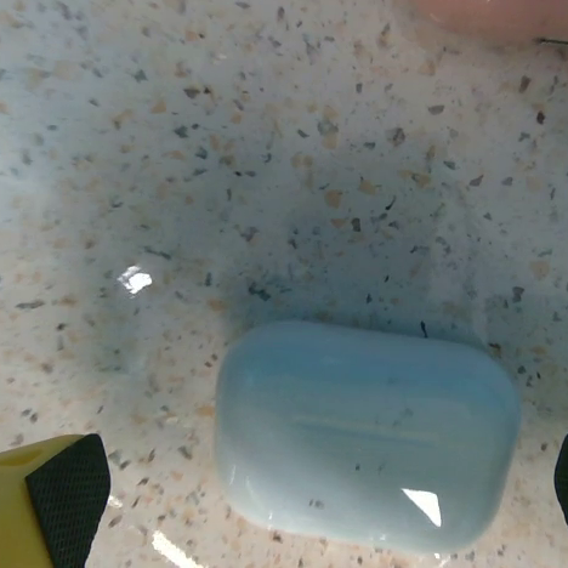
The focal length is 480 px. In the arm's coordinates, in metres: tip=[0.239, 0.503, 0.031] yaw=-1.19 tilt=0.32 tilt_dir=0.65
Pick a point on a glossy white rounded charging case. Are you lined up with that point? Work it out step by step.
Glossy white rounded charging case: pixel (363, 437)
Going straight down, the gripper lands at: (330, 458)
Error right in the picture: about 0.007 m
Error up in the picture: about 0.006 m
Picture right, in the arm's axes = (cos(yaw), sin(yaw)) = (cos(-1.19), sin(-1.19)) = (0.372, -0.928)
Picture up, in the arm's axes = (-sin(yaw), cos(yaw)) = (0.928, 0.372)
Move = error right * picture right + error up * picture up = 0.007 * (0.372, -0.928) + 0.006 * (0.928, 0.372) = (0.008, -0.004) m
New position = tip + move = (0.239, 0.503) + (0.008, -0.004) = (0.247, 0.499) m
Distance to move = sqrt(0.008^2 + (-0.004)^2) = 0.009 m
Lined up (within 0.02 m)? 0.009 < 0.02, so yes
